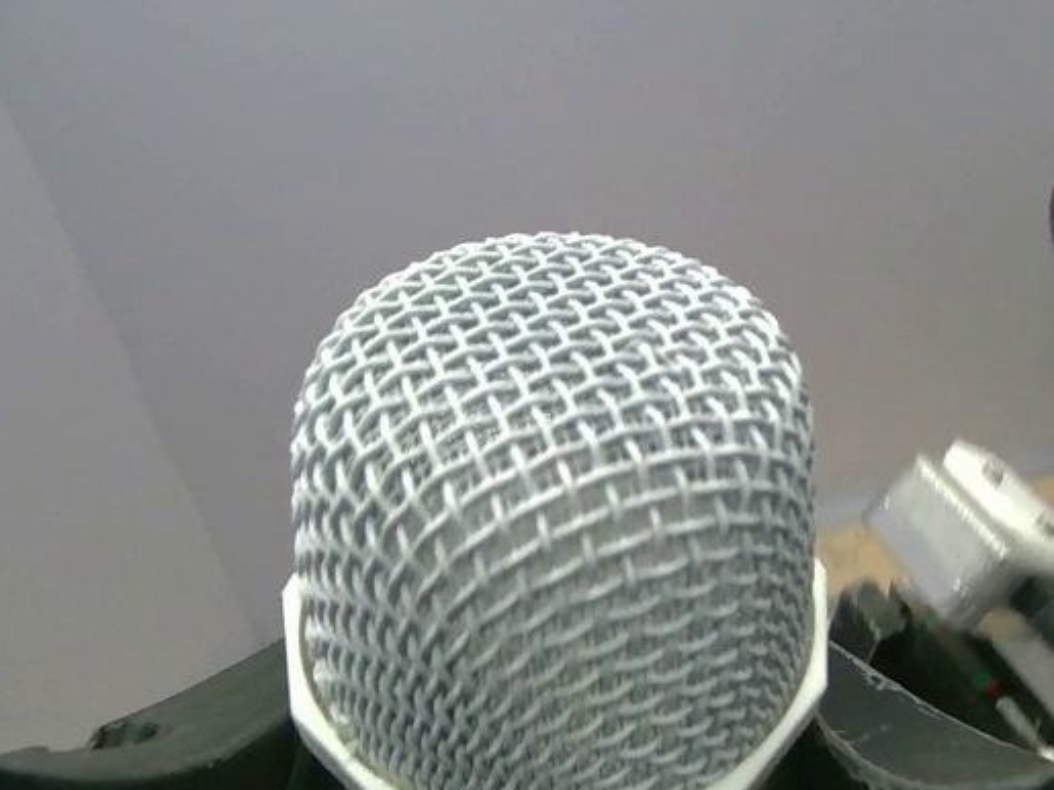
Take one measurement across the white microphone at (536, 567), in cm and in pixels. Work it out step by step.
Actual size: about 4.5 cm
Opposite edges: (295, 567), (817, 567)
Size in pixels = 817 - 295 = 522 px
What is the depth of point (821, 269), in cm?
80.8
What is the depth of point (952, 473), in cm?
21.3
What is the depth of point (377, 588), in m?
0.067
